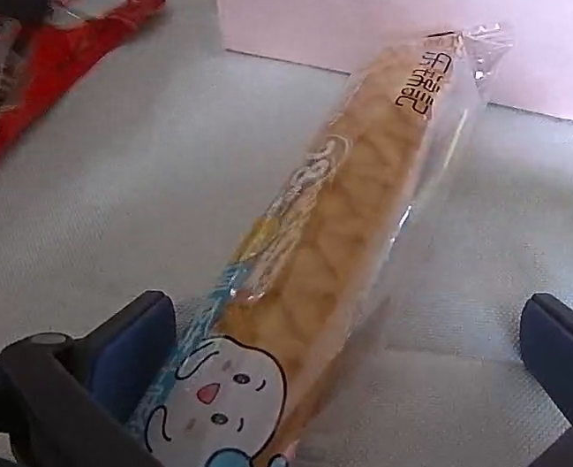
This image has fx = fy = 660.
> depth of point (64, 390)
8.1 cm.
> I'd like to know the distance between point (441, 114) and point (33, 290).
12.2 cm.
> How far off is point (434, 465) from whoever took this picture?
13.5 cm.
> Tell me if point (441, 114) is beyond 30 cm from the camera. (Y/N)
N.
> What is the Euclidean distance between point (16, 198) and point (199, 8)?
12.4 cm.
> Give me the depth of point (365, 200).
14.9 cm.
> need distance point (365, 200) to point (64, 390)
8.8 cm.
